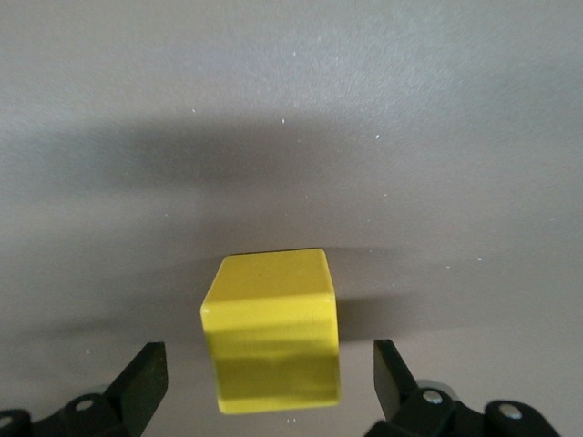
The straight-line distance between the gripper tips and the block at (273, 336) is 3.2 centimeters.
